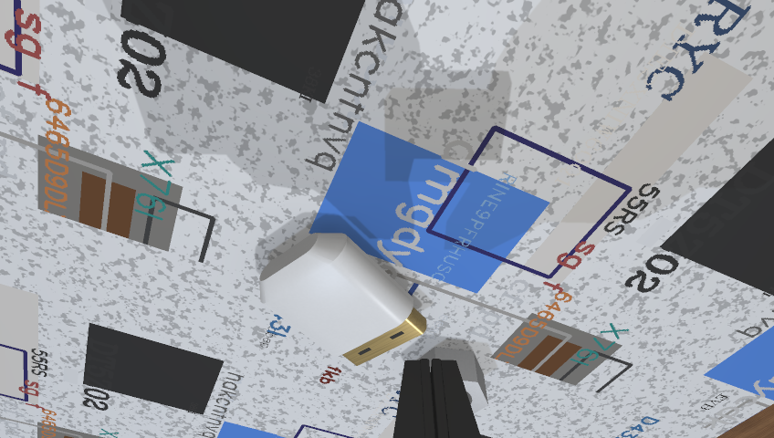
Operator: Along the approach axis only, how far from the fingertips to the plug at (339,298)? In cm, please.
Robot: 2.4 cm.
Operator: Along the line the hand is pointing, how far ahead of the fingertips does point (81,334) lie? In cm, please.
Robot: 4.0 cm more.
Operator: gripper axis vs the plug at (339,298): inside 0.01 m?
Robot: no
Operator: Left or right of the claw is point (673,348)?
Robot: Right, that's it.
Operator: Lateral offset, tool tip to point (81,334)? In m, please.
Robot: Approximately 0.127 m left.
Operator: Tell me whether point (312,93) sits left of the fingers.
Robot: yes
